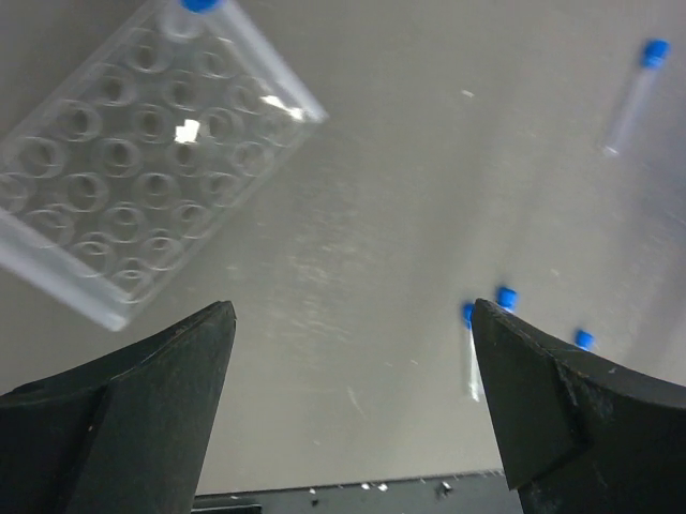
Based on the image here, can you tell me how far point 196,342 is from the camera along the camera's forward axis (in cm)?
11.5

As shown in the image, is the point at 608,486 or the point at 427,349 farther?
the point at 427,349

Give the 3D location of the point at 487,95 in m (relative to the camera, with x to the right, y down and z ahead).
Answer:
(0.088, -0.103, 0.264)

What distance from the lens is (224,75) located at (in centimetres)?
19.8

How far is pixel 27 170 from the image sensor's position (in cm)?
17.6

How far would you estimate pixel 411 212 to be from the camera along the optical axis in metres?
0.264

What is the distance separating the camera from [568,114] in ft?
0.974

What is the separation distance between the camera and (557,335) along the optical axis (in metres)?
0.365

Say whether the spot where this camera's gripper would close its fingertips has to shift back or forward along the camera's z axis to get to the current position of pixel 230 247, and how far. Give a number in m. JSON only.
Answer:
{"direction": "forward", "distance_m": 0.074}

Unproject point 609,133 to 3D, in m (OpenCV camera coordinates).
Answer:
(0.202, -0.096, 0.320)

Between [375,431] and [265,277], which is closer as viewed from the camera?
[265,277]

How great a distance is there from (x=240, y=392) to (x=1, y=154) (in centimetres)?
16.6

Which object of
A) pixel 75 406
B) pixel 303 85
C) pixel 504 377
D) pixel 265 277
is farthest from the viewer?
pixel 265 277

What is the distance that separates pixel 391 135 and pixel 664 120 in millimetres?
260

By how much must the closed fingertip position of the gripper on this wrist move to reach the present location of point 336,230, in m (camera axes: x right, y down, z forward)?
(-0.008, -0.035, 0.097)

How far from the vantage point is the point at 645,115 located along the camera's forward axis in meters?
0.333

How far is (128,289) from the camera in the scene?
0.203 meters

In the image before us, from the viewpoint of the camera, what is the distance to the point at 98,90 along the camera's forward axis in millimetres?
179

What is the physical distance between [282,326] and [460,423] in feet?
0.613

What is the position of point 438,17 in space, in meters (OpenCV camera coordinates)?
(0.051, -0.136, 0.235)

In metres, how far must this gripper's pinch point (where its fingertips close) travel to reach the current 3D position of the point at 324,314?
0.111

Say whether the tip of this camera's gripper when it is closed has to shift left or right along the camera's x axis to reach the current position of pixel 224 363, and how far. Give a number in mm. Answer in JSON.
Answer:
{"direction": "left", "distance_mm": 43}

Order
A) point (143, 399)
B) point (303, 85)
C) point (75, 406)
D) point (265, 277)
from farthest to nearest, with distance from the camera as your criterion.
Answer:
point (265, 277), point (303, 85), point (143, 399), point (75, 406)

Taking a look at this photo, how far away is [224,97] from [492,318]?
0.522 ft

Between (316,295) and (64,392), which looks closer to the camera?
(64,392)

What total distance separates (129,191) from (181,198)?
0.023 meters

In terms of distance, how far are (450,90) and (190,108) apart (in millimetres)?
150
